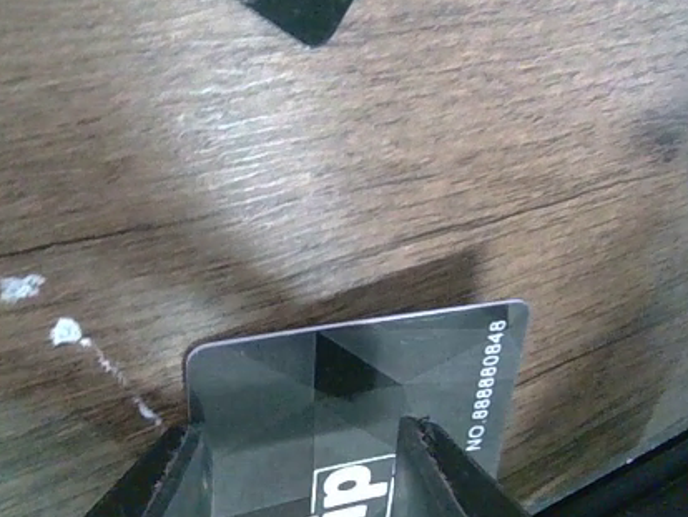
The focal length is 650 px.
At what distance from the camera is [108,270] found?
0.077 meters

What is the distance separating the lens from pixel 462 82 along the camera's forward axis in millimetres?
92

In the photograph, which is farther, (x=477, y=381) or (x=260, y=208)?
(x=477, y=381)

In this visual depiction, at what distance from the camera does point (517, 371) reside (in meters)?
0.124

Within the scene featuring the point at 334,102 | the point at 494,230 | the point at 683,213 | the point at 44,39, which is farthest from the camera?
the point at 683,213

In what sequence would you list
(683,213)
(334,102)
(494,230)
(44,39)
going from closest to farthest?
(44,39) → (334,102) → (494,230) → (683,213)

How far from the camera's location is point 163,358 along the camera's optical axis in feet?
0.284

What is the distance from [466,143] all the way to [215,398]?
0.171ft

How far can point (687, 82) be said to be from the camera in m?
0.118

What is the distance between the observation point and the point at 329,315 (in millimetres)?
99

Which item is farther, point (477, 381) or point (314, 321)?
point (477, 381)

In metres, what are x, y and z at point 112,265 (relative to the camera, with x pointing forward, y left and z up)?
(0.077, 0.028, -0.001)

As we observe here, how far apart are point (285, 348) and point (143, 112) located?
0.041 metres

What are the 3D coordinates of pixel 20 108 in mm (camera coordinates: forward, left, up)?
(64, 33, 15)

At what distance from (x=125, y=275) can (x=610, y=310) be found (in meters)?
0.102

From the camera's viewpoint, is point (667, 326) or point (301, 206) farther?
point (667, 326)

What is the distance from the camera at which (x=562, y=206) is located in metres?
0.116

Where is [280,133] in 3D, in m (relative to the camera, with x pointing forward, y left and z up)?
(0.081, 0.008, 0.016)

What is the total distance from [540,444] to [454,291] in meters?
0.057

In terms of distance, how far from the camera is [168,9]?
0.220ft

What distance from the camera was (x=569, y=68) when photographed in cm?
10.2

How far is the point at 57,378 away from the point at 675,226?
0.121 metres
